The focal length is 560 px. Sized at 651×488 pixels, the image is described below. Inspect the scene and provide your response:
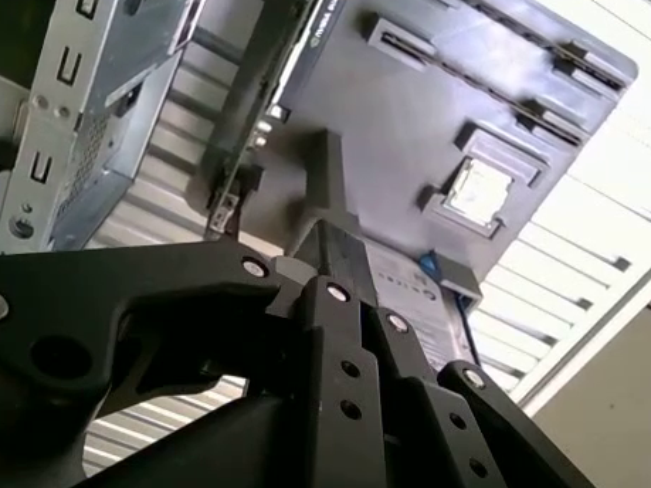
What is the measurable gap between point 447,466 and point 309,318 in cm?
3.8

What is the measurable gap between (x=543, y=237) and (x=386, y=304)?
0.146 metres

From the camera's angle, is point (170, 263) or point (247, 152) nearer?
point (170, 263)

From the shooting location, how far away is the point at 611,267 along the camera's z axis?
0.413m

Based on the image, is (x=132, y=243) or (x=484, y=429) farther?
(x=132, y=243)

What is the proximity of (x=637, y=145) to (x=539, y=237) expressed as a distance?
0.084 meters

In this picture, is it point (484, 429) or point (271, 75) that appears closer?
point (484, 429)

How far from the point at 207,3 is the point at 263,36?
3.6cm

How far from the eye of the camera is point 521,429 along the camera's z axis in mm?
105

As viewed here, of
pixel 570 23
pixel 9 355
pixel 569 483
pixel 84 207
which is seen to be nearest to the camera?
pixel 9 355

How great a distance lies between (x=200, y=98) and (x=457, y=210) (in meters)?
0.179

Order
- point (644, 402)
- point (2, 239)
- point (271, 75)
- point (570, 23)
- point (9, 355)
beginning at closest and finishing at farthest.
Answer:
point (9, 355)
point (2, 239)
point (271, 75)
point (570, 23)
point (644, 402)

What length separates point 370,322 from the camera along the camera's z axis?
0.126 metres

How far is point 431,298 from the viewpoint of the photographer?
35.9 centimetres

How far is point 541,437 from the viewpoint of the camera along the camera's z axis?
0.349ft

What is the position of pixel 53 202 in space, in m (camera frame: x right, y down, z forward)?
(-0.097, -0.015, 0.196)

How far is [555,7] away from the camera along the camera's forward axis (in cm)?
32.8

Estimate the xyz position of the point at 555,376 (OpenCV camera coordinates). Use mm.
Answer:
(191, 110, 464)

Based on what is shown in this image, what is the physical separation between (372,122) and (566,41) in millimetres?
119

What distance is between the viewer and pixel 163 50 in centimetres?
26.7

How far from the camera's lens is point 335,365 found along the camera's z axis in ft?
0.292

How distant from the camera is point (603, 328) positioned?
441 mm

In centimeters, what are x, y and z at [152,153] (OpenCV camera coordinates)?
(-11.3, -5.9, 36.7)
